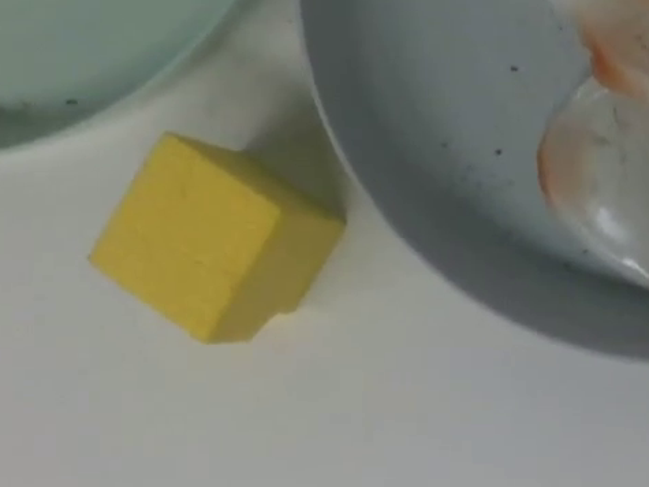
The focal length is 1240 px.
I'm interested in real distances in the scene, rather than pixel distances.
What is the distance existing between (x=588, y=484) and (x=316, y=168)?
102mm

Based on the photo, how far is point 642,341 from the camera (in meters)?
0.262

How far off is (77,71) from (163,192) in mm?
66

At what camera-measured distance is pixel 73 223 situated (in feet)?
1.111

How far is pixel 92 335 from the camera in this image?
334mm

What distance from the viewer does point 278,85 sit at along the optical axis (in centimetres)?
31.9

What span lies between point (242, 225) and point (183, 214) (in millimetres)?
14

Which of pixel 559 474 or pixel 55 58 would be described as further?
pixel 55 58

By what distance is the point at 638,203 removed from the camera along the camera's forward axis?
0.272 m

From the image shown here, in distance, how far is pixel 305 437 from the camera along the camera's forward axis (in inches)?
12.16

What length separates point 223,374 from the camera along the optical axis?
0.319 m

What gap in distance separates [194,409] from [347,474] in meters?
0.043

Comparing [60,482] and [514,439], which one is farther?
[60,482]

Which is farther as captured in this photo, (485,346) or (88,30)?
(88,30)

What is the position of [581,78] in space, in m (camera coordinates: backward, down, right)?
(-0.285, -0.039, 0.059)

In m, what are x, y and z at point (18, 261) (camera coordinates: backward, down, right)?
(-0.344, 0.005, -0.078)

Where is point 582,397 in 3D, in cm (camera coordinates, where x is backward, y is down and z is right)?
(-28.2, 3.6, 5.9)

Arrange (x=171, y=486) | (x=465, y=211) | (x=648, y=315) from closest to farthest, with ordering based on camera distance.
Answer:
(x=648, y=315), (x=465, y=211), (x=171, y=486)

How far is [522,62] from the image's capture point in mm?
291

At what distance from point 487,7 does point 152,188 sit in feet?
0.290

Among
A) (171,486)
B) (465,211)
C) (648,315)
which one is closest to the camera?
(648,315)

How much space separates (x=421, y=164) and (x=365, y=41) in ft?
0.109

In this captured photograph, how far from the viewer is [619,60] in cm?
26.2
